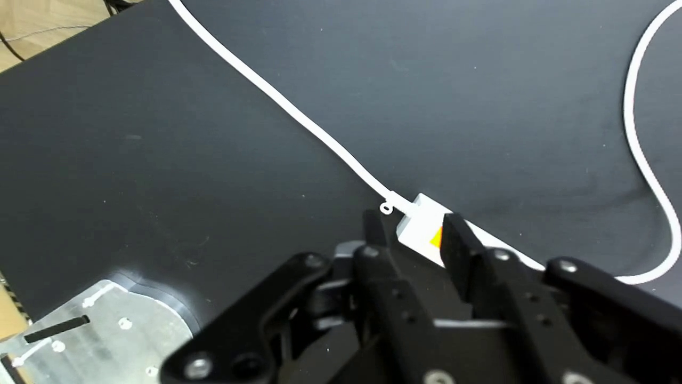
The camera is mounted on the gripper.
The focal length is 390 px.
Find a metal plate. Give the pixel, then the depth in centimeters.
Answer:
(122,325), 47.3 centimeters
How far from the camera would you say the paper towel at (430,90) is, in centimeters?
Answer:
I can't see the paper towel here.
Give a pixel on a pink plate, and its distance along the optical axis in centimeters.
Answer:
I can't answer that: there isn't a pink plate in the photo.
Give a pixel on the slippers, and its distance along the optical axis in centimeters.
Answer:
I can't spot any slippers.
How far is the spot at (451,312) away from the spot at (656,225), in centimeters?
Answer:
23.3 centimeters
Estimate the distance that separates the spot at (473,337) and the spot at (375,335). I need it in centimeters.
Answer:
2.3 centimeters
